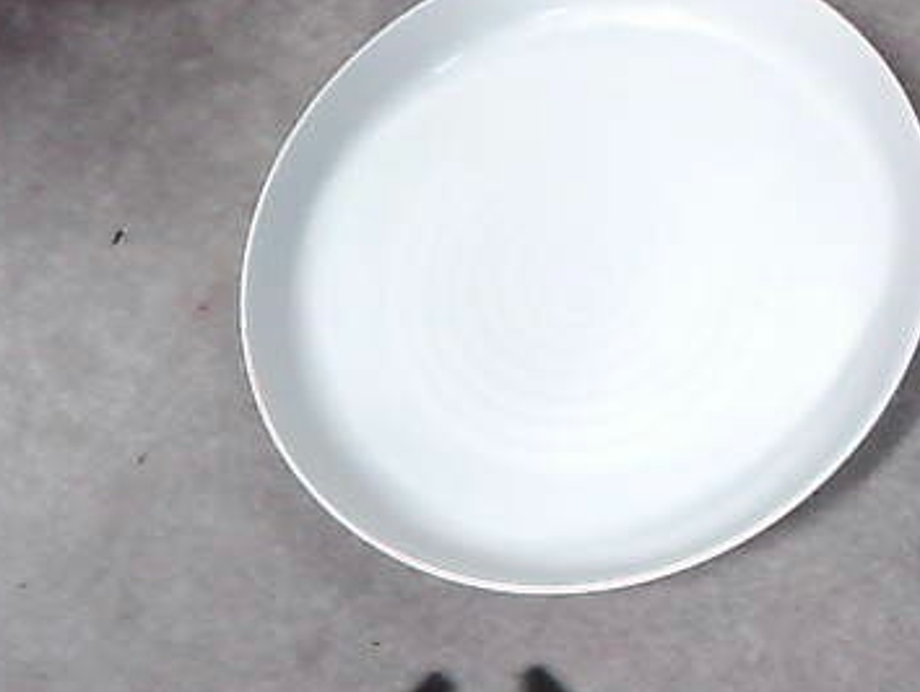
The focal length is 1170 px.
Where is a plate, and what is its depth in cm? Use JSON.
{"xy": [591, 264], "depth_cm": 32.3}
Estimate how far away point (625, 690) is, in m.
0.29
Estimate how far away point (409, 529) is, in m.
0.30
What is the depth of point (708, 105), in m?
0.33
